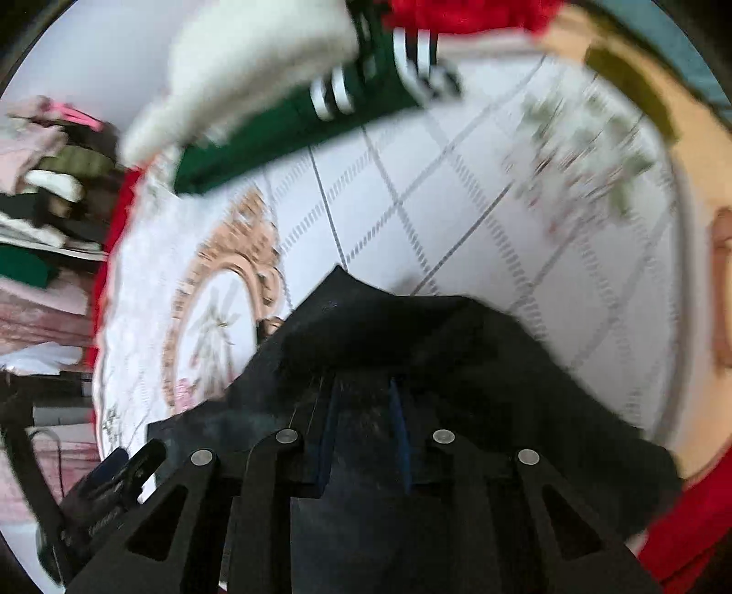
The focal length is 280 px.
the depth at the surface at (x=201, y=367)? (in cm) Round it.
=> 30 cm
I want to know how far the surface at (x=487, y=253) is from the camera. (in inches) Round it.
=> 8 in
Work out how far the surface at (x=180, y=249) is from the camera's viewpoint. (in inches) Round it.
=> 14 in
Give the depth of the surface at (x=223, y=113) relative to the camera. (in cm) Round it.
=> 24 cm
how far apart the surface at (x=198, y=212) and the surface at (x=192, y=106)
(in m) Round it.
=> 0.18 m
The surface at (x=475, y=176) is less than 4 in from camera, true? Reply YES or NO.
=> NO
